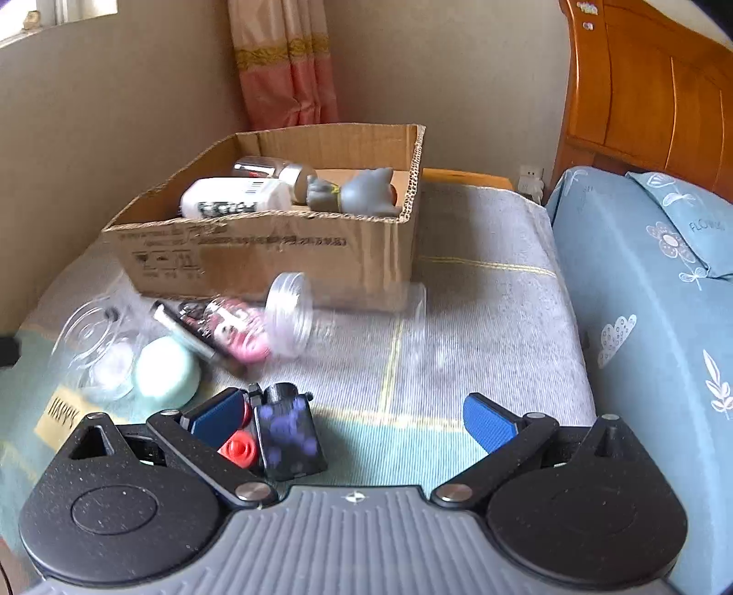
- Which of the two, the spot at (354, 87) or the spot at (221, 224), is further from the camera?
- the spot at (354, 87)
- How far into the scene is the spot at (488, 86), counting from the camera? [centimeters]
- 82.1 cm
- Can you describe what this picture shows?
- A gripper with two black fingers reaches over a cloth-covered table holding an open cardboard box and assorted small items, including clear plastic containers and a small dark bottle, beside a bed with a wooden headboard.
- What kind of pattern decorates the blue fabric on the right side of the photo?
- It has white flower and leaf designs on it.
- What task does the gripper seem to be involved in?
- It seems to be sorting small items between the tabletop and an open container.
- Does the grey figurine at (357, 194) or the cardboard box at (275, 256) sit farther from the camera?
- the grey figurine
